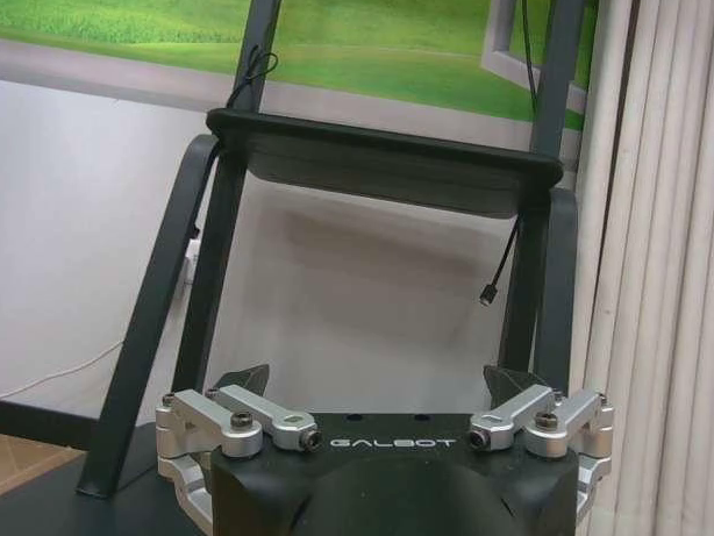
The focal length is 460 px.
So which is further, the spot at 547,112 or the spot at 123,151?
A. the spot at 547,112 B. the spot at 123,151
B
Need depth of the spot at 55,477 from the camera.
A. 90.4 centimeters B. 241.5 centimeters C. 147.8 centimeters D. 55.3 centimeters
D
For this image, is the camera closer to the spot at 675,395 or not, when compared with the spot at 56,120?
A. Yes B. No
A
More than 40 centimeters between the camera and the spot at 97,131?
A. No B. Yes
B
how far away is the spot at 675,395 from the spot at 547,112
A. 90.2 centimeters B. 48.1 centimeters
B
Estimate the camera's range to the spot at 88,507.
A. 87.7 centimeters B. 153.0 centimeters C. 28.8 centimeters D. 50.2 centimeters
D
